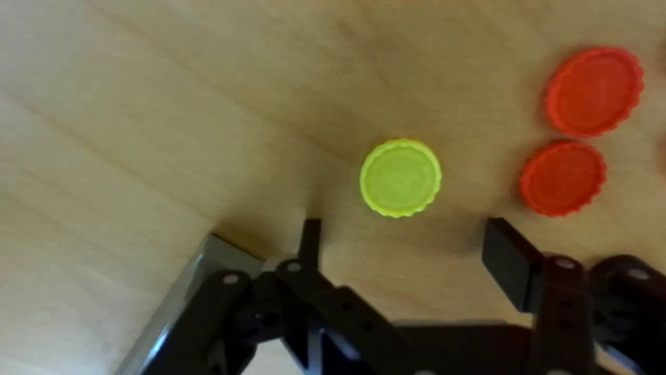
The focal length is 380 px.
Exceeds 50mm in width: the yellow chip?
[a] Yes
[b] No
b
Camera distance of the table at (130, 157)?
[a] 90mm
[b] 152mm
b
